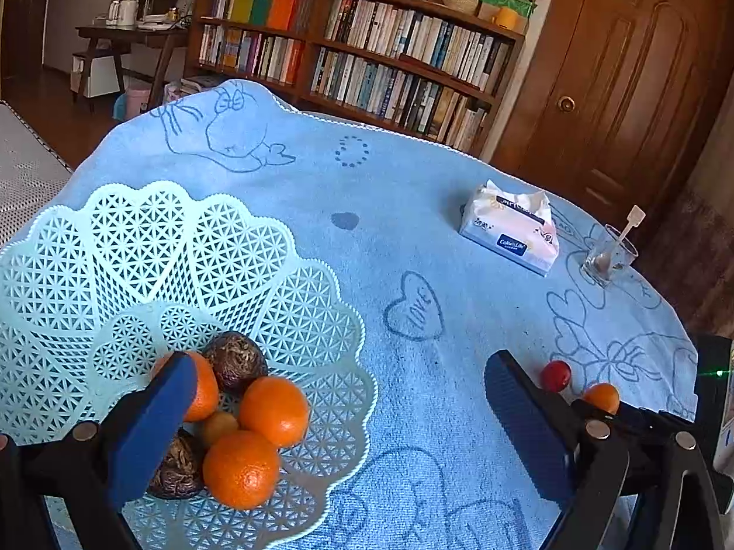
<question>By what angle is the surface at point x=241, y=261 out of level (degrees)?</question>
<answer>around 51°</answer>
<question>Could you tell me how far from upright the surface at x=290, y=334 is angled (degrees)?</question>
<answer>around 52°</answer>
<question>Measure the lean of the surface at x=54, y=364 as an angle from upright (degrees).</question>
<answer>around 40°</answer>
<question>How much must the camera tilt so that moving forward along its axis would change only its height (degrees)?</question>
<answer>around 50°</answer>
